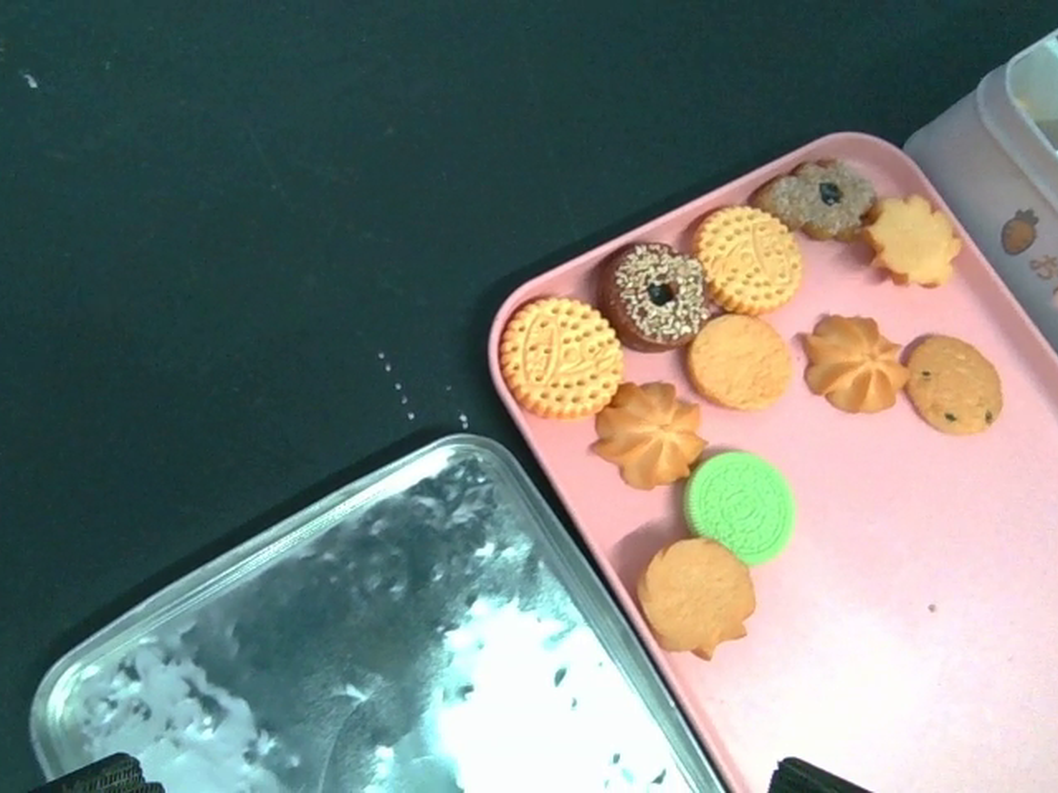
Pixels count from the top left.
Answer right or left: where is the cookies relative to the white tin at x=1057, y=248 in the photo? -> left
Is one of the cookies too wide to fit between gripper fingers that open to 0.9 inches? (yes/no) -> Yes
